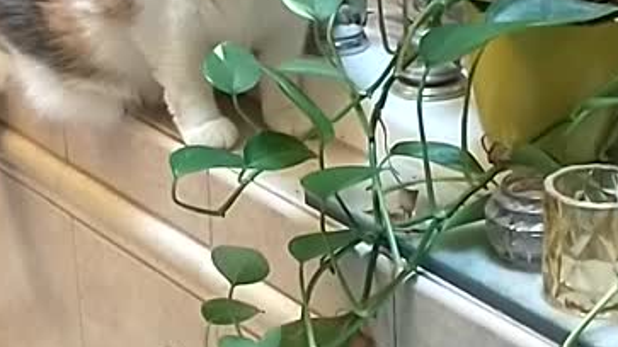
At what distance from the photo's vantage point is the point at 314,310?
1187 mm

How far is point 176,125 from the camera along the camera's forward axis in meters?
1.32

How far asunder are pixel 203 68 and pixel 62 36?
0.65ft

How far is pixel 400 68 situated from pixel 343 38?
0.89 feet

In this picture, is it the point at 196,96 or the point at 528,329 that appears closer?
the point at 528,329

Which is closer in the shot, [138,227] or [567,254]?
[567,254]

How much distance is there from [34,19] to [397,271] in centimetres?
45

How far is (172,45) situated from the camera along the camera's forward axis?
49.9 inches

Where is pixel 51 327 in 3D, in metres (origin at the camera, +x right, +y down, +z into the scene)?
(-0.23, 0.14, 1.55)

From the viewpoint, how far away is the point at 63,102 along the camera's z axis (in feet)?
4.62

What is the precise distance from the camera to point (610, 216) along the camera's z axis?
3.32ft

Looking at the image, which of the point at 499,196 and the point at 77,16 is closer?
the point at 499,196

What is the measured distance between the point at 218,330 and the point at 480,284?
0.32 metres

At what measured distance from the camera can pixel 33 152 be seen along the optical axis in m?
1.52

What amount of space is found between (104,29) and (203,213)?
20cm

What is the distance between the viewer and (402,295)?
3.60 ft

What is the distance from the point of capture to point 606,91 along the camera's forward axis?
1058mm

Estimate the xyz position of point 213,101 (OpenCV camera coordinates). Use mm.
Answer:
(-73, -55, 1303)

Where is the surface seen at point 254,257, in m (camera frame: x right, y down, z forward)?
(-0.04, 0.05, 1.11)

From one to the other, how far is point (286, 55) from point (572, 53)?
29 centimetres

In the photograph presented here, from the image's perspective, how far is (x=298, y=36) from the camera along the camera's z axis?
129 centimetres
